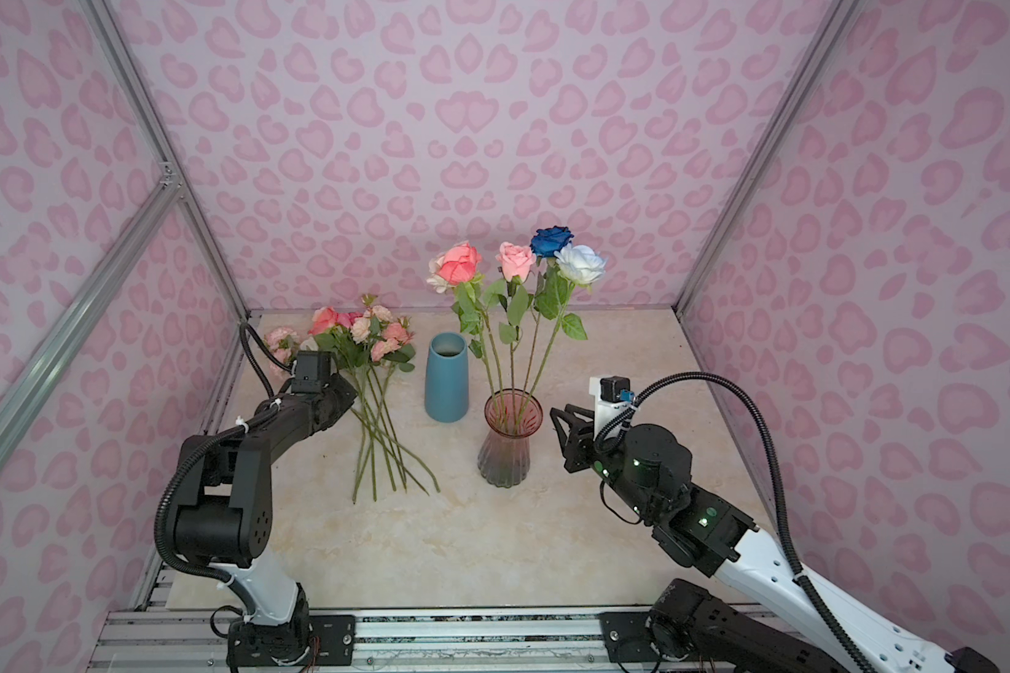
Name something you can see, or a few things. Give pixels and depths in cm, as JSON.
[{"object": "aluminium base rail", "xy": [343, 651], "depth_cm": 73.5}, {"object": "teal ceramic vase", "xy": [446, 376], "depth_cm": 91.2}]
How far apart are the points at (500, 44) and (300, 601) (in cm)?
97.0
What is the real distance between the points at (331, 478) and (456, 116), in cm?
76.3
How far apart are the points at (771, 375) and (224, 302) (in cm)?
128.5
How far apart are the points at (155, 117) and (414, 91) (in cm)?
48.7
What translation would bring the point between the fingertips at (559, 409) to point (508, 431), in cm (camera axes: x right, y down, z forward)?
-7.9, 3.9, 1.4
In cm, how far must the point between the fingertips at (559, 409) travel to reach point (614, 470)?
14.6
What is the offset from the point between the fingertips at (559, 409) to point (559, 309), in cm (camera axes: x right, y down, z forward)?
-0.4, -15.9, -1.9
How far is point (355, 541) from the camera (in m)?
0.86
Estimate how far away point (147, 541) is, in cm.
88.9
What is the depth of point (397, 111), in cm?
88.8
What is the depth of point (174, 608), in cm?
79.2
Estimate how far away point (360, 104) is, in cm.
87.4
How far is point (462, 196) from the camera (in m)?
1.02
